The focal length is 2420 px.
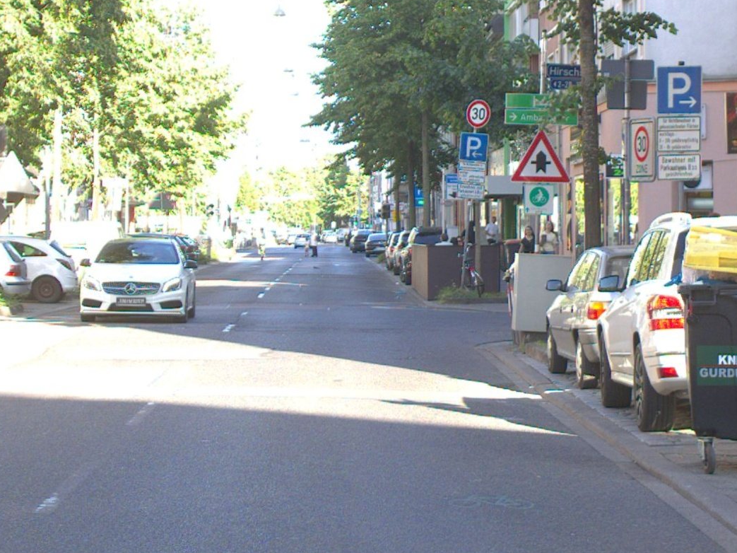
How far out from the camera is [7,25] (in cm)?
4370

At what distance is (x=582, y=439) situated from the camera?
62.3ft

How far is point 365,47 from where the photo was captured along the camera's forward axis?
256 ft

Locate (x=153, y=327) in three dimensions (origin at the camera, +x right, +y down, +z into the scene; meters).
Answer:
(-3.32, 0.78, 37.30)

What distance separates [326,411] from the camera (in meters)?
21.2

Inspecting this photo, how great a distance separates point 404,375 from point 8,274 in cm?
2145

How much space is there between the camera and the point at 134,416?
20.1 metres

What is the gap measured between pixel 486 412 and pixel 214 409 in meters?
2.49

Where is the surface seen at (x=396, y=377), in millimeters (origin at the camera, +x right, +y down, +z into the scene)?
(309, 1093, 26307)

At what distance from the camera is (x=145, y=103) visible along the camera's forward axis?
69.8 m

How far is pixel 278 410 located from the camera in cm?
2120

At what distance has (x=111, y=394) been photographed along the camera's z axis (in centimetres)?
2286

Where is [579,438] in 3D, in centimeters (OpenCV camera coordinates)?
(166, 126, 1908)

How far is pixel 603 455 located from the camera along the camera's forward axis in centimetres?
1761
